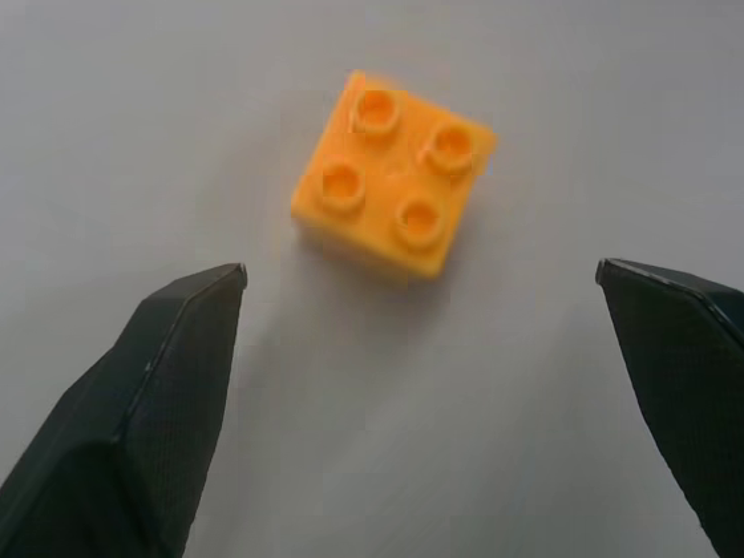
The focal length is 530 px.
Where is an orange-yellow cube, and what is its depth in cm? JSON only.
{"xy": [384, 186], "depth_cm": 10.6}
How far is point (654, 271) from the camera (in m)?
0.087
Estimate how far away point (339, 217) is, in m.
0.105
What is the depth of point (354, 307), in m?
0.126
